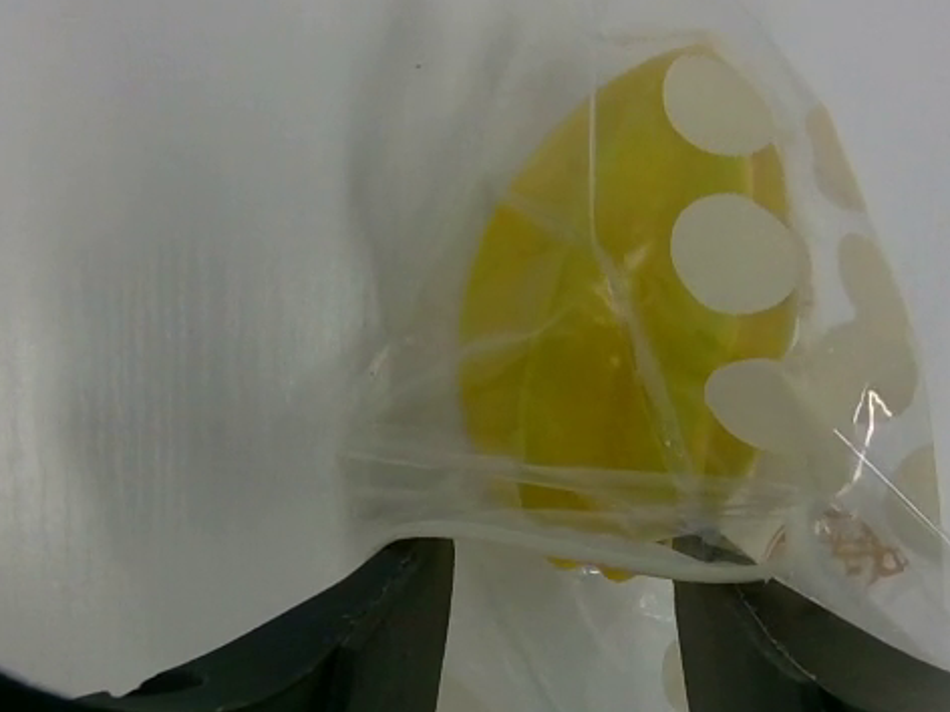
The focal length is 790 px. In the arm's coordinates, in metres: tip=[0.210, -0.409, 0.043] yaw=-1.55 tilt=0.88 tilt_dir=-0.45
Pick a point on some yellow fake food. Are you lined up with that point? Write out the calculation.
Yellow fake food: at (639, 264)
Where the gripper would land, going straight down: (558, 536)
Gap right in the picture ≈ 0.008 m
Gap up in the picture ≈ 0.050 m
Picture right, in the arm's axes = (cos(yaw), sin(yaw)) = (cos(-1.55), sin(-1.55)) = (0.021, -1.000)
Picture up, in the arm's axes = (-sin(yaw), cos(yaw)) = (1.000, 0.021)
Move = gap right × picture right + gap up × picture up = 0.008 × (0.021, -1.000) + 0.050 × (1.000, 0.021) = (0.050, -0.007) m
Target = tip + move = (0.210, -0.409) + (0.050, -0.007) = (0.260, -0.416) m
Length of the move = √(0.050² + (-0.007)²) = 0.050 m
Lined up (within 0.02 m)? 0.050 ≥ 0.02, so no
